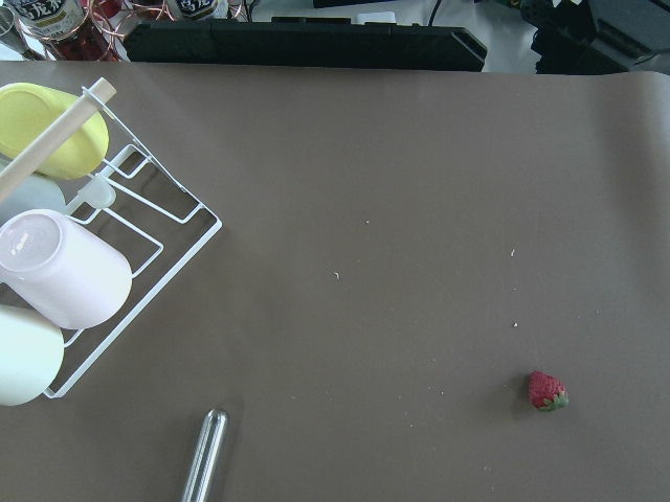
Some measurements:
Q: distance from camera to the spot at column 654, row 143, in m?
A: 0.508m.
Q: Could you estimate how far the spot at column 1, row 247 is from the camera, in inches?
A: 12.7in.
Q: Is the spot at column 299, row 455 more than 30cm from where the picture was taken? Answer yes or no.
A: Yes.
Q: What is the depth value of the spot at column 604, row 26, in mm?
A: 525mm.
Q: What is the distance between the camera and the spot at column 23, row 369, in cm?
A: 35.5cm.
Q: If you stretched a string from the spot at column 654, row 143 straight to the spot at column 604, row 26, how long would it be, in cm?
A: 13.9cm.
